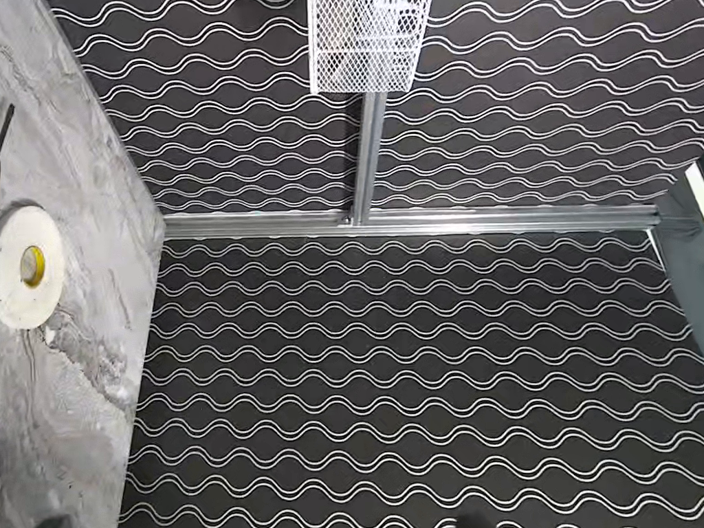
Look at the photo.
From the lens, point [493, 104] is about 71.6 cm away.
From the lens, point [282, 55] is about 61.3 cm away.
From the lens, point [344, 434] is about 76.8 cm away.
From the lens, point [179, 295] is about 87.8 cm away.
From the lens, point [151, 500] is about 71.5 cm away.
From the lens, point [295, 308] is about 86.9 cm away.
